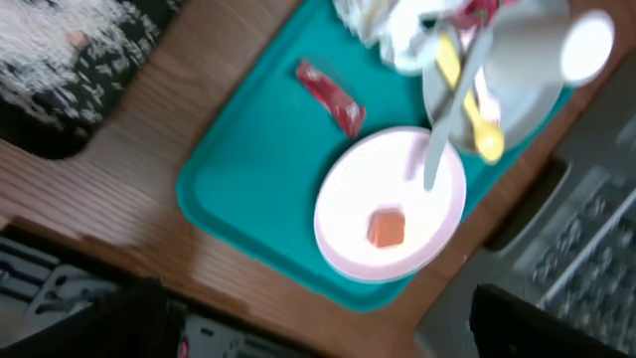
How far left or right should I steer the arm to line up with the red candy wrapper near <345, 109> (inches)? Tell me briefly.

From here, 1.0in right.

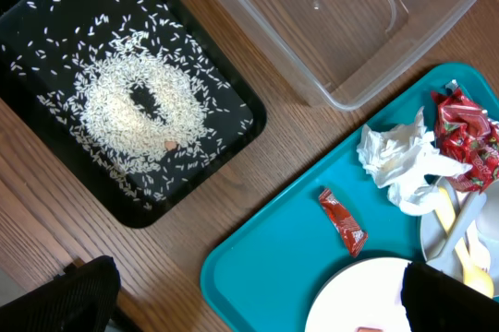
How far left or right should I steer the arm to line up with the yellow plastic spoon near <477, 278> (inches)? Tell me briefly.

From here, 10.3in right.

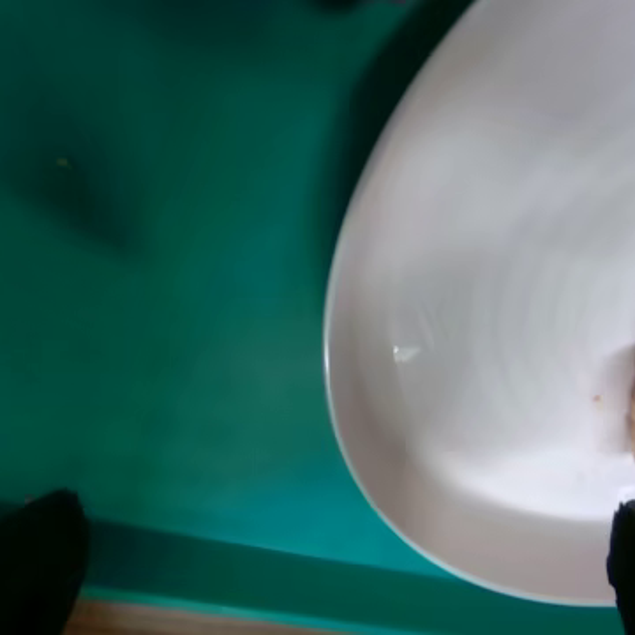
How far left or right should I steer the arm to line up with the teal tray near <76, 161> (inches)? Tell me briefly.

From here, 2.1in left.

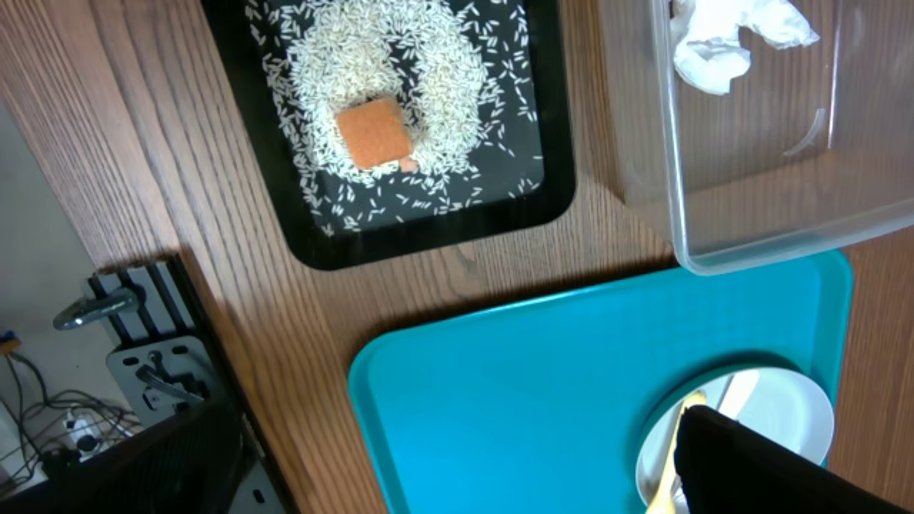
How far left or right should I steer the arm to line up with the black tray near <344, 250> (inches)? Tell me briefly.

From here, 3.1in left.

